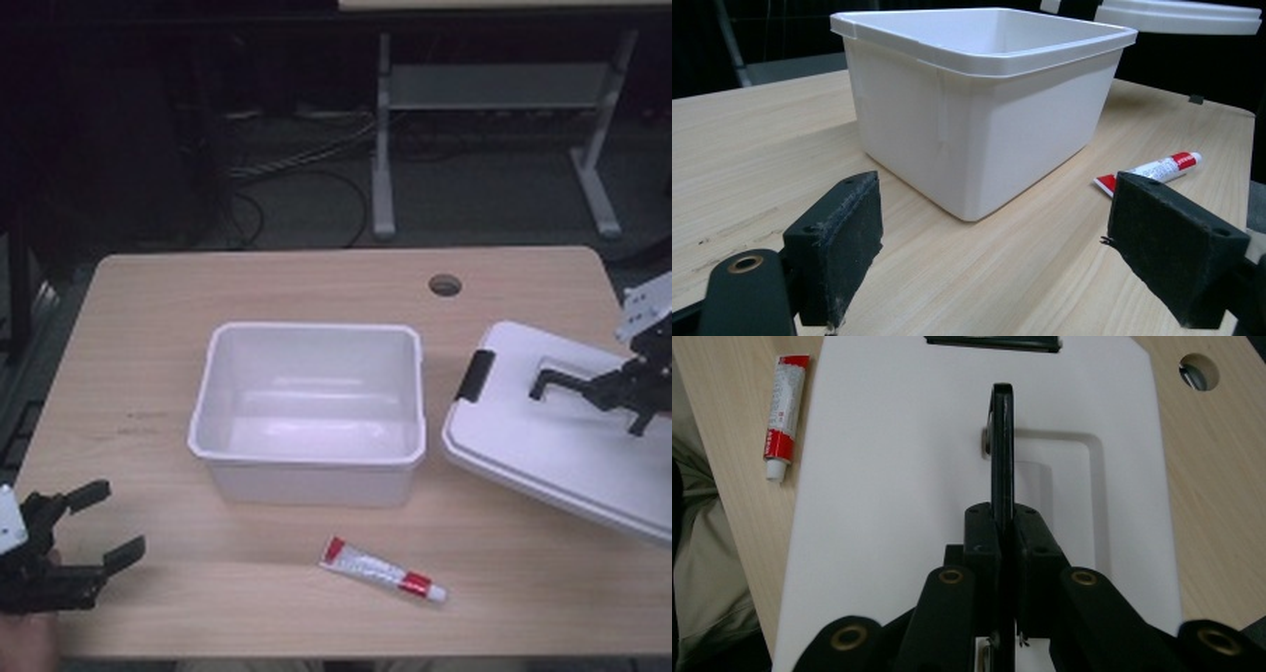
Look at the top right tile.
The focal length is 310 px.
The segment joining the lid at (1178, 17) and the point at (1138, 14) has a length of 5 cm.
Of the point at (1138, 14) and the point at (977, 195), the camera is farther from the point at (1138, 14).
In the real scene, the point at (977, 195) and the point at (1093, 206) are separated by 11 cm, point to point.
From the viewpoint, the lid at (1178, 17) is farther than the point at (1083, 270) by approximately 12 cm.
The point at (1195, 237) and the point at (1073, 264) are 16 cm apart.
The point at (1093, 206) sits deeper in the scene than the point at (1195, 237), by 20 cm.
